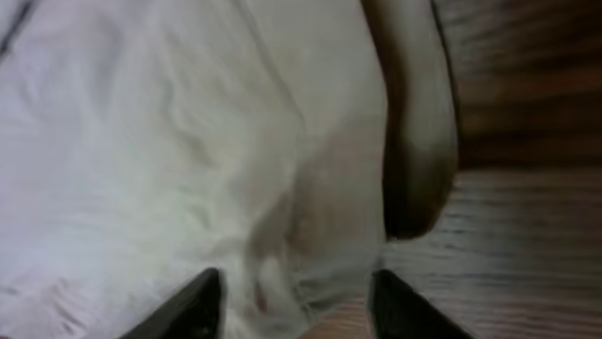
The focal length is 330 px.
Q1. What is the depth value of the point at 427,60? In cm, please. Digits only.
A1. 9.4

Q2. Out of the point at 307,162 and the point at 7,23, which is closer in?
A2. point at 307,162

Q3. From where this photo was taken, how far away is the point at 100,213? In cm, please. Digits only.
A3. 18.8

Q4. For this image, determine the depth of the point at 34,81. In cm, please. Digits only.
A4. 16.7

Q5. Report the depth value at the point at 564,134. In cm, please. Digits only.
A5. 9.0

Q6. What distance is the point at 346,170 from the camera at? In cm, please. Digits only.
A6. 11.7

